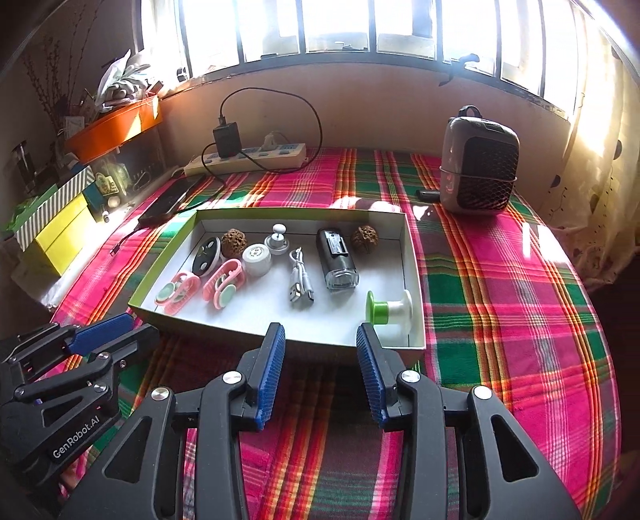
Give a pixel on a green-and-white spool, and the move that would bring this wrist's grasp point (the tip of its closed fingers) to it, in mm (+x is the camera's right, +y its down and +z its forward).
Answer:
[378,308], offset (41, -8, 39)

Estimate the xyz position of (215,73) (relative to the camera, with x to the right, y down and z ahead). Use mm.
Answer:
(-233, -440, 389)

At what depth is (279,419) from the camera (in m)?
0.141

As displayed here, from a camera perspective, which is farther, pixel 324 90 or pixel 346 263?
pixel 324 90

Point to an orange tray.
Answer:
[116, 128]

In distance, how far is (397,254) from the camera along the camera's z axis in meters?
0.239

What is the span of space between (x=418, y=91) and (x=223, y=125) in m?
0.397

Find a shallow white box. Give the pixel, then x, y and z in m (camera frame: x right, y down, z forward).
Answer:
(304, 222), at (-0.015, -0.049, 0.258)

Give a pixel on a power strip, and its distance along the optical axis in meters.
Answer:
(277, 159), 0.404 meters

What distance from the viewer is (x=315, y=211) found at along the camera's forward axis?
0.247 meters

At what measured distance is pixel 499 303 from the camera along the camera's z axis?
0.621 feet

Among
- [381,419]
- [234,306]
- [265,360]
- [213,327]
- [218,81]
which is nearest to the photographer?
[381,419]

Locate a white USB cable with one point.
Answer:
(300, 280)

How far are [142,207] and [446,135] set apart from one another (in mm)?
524

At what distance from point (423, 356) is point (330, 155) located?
415 mm

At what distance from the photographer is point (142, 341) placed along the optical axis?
119mm

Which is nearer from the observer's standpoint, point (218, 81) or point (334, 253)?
point (334, 253)

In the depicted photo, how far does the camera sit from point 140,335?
11.9 cm

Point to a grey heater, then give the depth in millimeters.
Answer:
(478, 176), 238 millimeters

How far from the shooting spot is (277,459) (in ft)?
0.398

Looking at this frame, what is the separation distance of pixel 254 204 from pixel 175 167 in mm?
408

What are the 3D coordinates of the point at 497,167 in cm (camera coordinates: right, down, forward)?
(22.2, -12.5, 22.7)

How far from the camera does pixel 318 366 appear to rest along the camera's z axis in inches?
6.59
